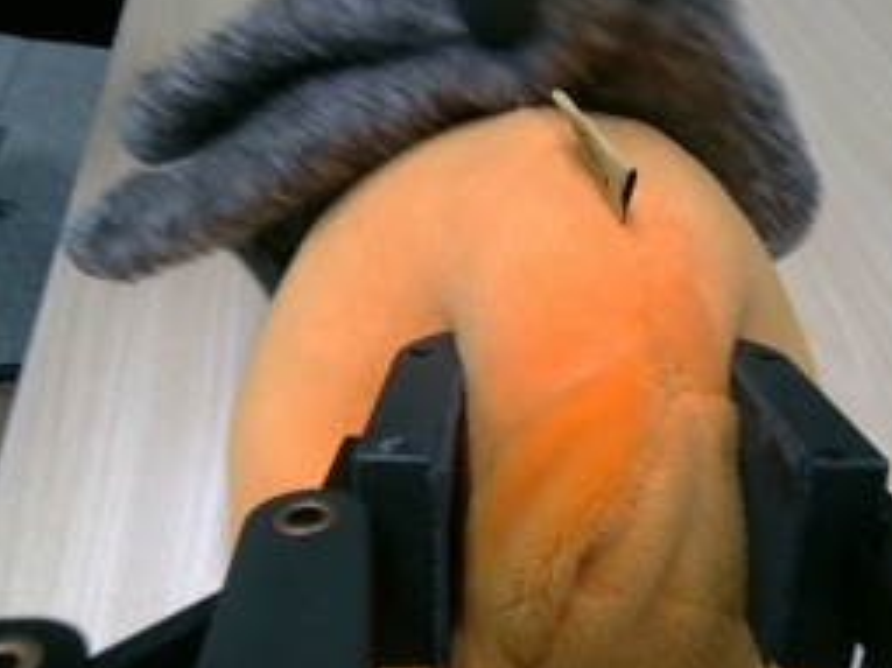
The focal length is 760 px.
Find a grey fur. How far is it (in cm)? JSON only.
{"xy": [348, 68], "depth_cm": 13.2}
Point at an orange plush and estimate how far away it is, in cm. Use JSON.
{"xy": [477, 246], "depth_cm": 9.4}
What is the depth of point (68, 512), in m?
0.196
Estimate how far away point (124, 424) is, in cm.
21.4
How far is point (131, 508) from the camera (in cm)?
19.8
